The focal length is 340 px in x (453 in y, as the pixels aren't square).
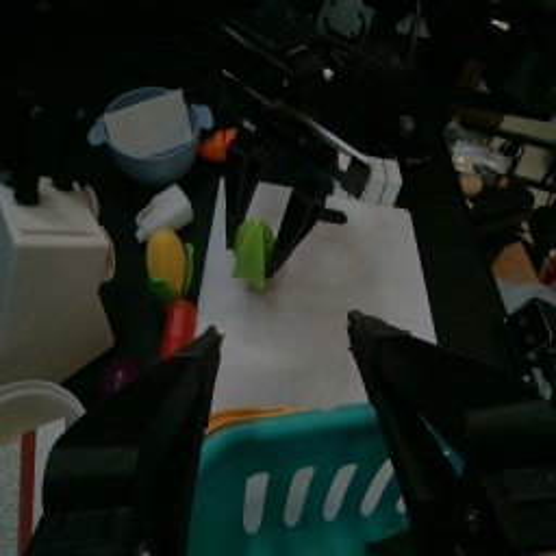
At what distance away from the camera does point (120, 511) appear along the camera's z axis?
0.069m

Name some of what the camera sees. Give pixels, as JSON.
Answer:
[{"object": "teal basket", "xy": [326, 489]}]

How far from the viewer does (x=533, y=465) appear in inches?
2.86

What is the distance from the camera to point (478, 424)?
7.3 centimetres

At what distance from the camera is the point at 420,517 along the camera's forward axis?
10.0cm

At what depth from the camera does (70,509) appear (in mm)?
68

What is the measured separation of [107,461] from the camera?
0.069m
